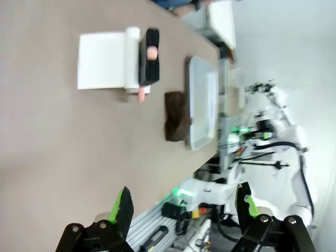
Question: I need the actual distance from the cloth at (x=177, y=116) to the surface at (x=55, y=238), not the on-screen one.
Answer: The 3D distance between the cloth at (x=177, y=116) and the surface at (x=55, y=238) comes to 458 millimetres.

Question: What's the depth to the surface at (x=260, y=235)?
Answer: Along the camera's viewing axis, the surface at (x=260, y=235) is 76 millimetres out.

Question: need distance the roller at (x=148, y=57) to the surface at (x=31, y=8)
Answer: The roller at (x=148, y=57) and the surface at (x=31, y=8) sit about 223 millimetres from each other.

Question: Guess how far the surface at (x=281, y=13) is from the lens.
Answer: Along the camera's viewing axis, the surface at (x=281, y=13) is 2320 millimetres out.

Question: Which lies at the greater depth: the cloth at (x=177, y=116) or the roller at (x=148, y=57)?
Answer: Between the cloth at (x=177, y=116) and the roller at (x=148, y=57), the more distant from the lens is the cloth.

Question: Not the pixel distance, the real one: how far is the surface at (x=57, y=231) from the surface at (x=260, y=235)?
Answer: As the crow flies, the surface at (x=57, y=231) to the surface at (x=260, y=235) is 350 millimetres.

